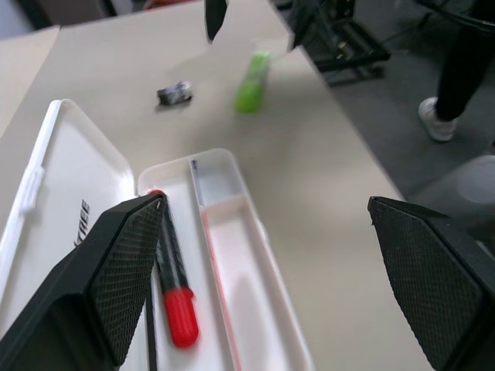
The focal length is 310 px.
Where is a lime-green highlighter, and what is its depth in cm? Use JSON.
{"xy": [250, 96], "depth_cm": 32.7}
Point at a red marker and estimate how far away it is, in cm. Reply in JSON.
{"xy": [178, 294], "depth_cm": 18.6}
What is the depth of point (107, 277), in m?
0.063
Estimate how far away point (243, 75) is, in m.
0.376
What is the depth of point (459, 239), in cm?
6.6
